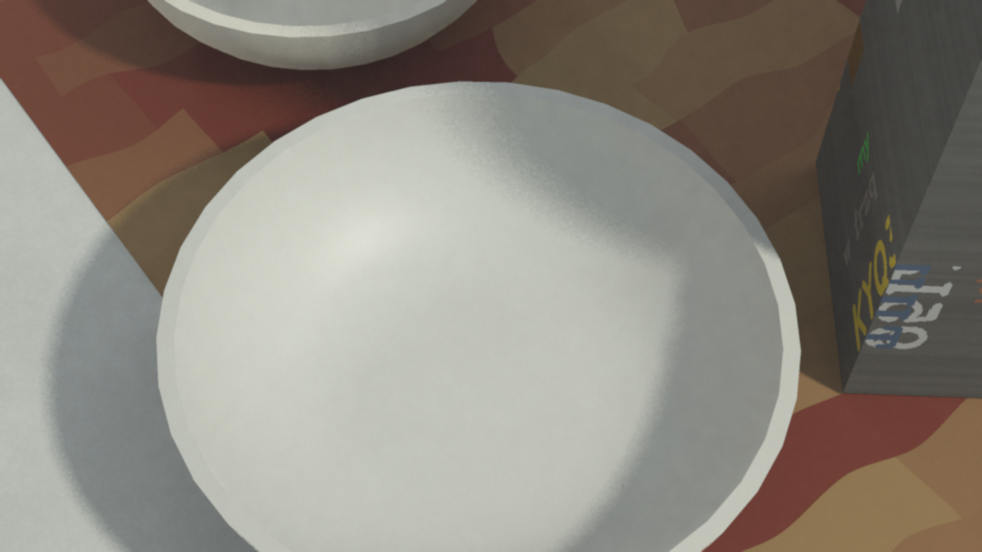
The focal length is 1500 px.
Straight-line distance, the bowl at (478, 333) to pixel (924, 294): 8.4 cm.
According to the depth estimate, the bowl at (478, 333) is 29.1 cm from the camera.
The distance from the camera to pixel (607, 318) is 29.3 cm.
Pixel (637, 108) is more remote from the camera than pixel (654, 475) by 5.9 cm.
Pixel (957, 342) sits 27.2 cm from the camera.
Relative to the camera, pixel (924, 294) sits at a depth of 26.0 cm.
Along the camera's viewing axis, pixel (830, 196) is 30.5 cm out.
